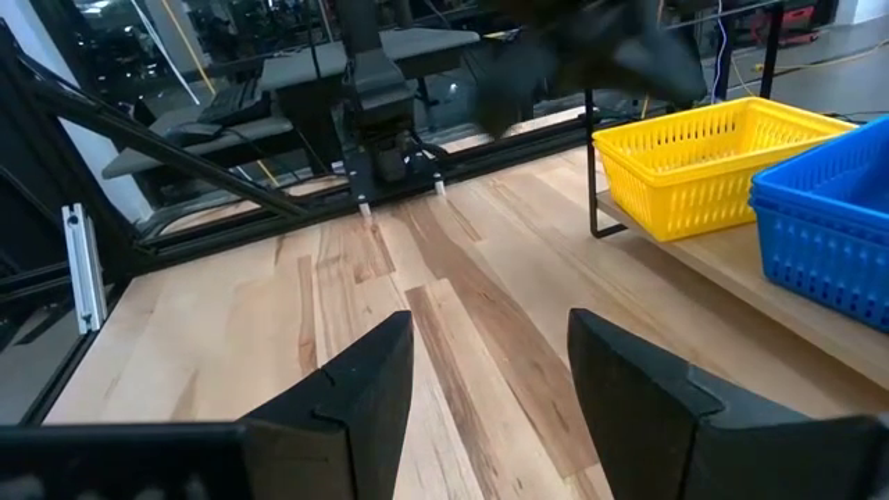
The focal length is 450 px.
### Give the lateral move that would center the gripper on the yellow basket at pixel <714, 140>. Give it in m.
Should be 0.245 metres right.

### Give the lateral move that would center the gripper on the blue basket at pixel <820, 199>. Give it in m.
Should be 0.186 metres right.

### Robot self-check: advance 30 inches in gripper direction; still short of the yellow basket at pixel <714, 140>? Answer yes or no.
no

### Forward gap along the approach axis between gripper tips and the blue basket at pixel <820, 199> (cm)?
Roughly 13.9 centimetres ahead of the tips.

